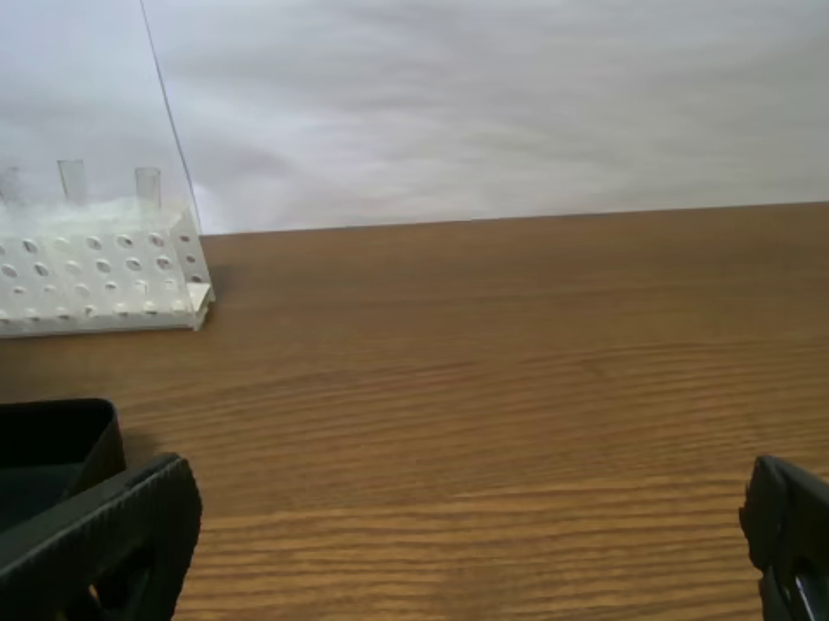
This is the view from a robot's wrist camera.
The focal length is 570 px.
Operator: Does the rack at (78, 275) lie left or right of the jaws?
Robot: left
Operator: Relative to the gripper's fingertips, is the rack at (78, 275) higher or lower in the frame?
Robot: higher
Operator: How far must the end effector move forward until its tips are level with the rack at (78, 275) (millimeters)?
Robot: 284
